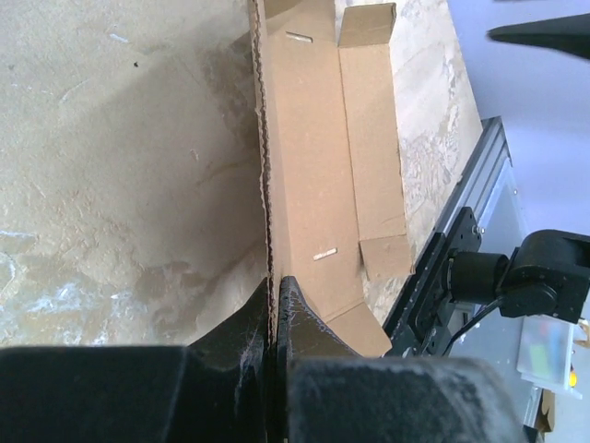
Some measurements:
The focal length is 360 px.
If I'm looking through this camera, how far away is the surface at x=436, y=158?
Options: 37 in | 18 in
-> 18 in
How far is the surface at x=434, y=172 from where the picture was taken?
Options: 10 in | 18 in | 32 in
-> 18 in
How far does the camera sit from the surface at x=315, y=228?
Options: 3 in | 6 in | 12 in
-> 12 in
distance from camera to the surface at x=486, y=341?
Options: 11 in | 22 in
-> 22 in
